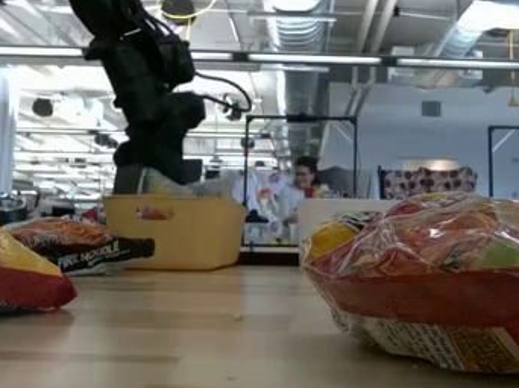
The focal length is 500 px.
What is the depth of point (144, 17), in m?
0.663
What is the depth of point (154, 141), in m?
0.634
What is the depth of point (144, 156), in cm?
66.6
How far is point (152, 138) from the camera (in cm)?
62.8
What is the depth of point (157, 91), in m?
0.669
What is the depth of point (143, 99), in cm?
65.0
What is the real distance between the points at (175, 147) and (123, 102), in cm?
8.8
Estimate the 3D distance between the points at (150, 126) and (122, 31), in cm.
13.1
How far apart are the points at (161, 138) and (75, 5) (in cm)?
20.0
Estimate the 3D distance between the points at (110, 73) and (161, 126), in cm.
10.3
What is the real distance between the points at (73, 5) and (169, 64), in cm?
13.8
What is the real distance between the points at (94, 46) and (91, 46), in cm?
0.6
